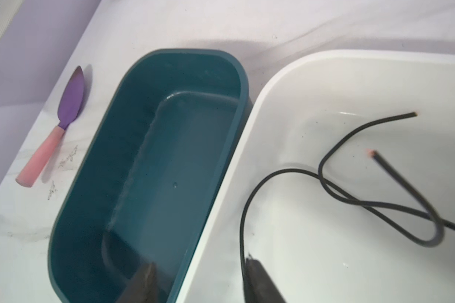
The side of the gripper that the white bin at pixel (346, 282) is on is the right.
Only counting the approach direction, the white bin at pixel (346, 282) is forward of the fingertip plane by 4.8 centimeters.
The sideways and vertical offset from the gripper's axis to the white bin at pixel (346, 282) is 10.6 centimeters to the right and 7.9 centimeters down.
